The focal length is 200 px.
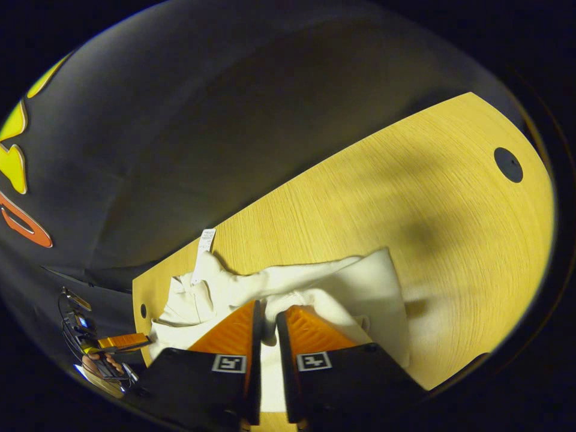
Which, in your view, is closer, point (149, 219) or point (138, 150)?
point (138, 150)

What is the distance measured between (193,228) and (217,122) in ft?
0.800

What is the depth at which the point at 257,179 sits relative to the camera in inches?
10.09

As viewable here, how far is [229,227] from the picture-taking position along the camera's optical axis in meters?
0.311

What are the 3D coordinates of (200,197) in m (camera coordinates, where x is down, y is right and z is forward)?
(-0.031, -0.125, 0.254)

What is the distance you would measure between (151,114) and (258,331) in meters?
0.212

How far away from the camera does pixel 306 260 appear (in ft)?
0.704

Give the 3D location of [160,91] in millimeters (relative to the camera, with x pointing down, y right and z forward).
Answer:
(-123, -103, 102)

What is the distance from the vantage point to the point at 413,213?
17.1 cm

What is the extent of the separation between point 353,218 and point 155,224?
1.027 ft

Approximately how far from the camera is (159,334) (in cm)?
27.5

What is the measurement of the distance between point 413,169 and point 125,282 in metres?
0.947

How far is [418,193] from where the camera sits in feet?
0.573

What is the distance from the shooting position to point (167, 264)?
39.2 centimetres

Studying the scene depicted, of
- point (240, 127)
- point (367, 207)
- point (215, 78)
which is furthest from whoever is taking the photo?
point (367, 207)

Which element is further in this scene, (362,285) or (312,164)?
(312,164)

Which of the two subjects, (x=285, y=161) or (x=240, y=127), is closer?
(x=240, y=127)

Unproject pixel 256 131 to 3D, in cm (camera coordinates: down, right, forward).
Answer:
(-10.0, -3.1, 18.2)

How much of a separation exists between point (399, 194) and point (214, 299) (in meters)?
0.300

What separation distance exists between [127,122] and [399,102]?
31.2cm

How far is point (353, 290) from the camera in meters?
0.168

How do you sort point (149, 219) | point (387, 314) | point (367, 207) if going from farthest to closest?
point (149, 219), point (367, 207), point (387, 314)

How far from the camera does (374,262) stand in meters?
0.171
